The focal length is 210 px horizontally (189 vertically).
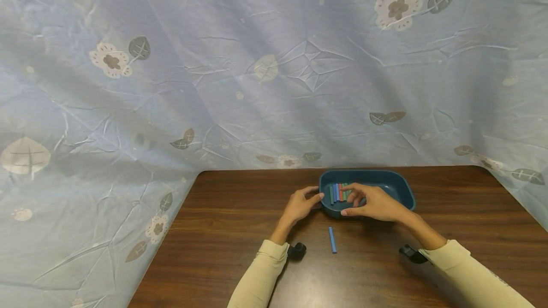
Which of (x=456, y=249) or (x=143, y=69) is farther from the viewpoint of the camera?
(x=143, y=69)

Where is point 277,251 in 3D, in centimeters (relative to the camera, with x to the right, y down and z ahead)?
(0.7, 24.6, 46.6)

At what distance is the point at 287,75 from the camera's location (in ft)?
1.664

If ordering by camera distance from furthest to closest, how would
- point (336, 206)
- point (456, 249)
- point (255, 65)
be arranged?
point (336, 206), point (255, 65), point (456, 249)

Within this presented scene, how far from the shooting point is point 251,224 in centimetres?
62.6

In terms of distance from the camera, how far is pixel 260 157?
0.760 m

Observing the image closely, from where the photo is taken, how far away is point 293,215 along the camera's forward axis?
1.701ft

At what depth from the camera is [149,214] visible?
605mm

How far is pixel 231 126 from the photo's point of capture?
65.0cm

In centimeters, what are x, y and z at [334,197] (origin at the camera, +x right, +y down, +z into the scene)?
(18.9, 15.4, 64.6)

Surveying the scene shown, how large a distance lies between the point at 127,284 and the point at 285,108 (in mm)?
658

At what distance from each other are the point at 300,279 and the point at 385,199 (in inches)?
11.28

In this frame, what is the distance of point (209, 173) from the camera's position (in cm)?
85.6

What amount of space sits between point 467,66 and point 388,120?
0.204 metres

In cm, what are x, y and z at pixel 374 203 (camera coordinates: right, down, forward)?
(22.7, 12.5, 46.5)

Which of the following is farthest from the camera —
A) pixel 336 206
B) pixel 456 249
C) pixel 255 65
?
pixel 336 206

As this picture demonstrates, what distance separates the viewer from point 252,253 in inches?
21.96

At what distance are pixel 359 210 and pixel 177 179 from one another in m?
0.596

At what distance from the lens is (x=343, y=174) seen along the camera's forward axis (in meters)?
0.699

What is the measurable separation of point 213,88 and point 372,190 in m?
0.490

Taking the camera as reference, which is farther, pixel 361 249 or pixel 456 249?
pixel 361 249

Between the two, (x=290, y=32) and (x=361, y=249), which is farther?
(x=361, y=249)

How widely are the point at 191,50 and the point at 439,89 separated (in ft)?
1.968
